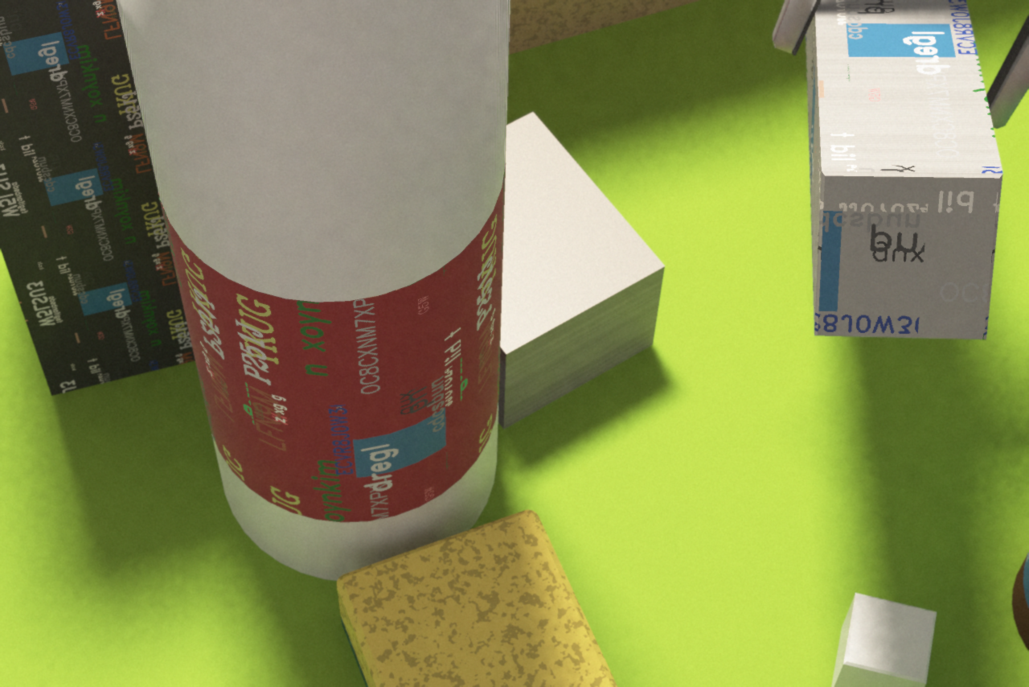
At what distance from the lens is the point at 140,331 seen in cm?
61.3

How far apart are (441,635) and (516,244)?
129 millimetres

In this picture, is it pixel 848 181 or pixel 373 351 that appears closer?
pixel 848 181

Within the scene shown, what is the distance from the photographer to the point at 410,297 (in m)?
0.472

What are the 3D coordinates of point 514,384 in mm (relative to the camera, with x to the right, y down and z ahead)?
(0, 13, 606)

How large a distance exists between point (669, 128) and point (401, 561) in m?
0.210

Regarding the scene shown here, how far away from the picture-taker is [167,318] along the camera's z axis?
61.1 cm

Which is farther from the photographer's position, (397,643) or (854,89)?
(397,643)

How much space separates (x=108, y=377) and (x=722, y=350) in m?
0.202

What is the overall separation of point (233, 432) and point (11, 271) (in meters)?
0.087

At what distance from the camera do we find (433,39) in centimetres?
40.3

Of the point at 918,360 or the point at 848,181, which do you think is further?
the point at 918,360

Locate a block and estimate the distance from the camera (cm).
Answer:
(883, 644), 55.9 cm

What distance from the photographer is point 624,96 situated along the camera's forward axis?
0.702 m

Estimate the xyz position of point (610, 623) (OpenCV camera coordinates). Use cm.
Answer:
(2.9, 8.5, 59.0)

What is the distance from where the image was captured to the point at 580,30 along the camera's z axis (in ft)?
2.346

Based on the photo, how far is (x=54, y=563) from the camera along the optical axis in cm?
59.6

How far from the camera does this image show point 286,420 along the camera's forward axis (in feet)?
1.693
